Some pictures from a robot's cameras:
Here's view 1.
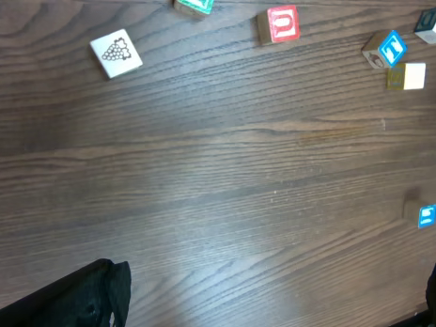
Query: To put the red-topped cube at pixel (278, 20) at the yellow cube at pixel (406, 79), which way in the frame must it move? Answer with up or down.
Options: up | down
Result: down
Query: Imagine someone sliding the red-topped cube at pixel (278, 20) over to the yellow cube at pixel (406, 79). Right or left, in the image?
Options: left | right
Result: right
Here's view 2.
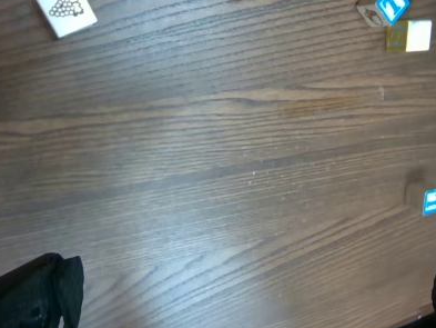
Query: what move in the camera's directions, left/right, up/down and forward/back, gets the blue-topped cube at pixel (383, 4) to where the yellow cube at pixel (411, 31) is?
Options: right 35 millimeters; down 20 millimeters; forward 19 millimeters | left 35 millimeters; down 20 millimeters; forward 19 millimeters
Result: right 35 millimeters; down 20 millimeters; forward 19 millimeters
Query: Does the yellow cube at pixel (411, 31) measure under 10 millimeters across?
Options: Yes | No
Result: No
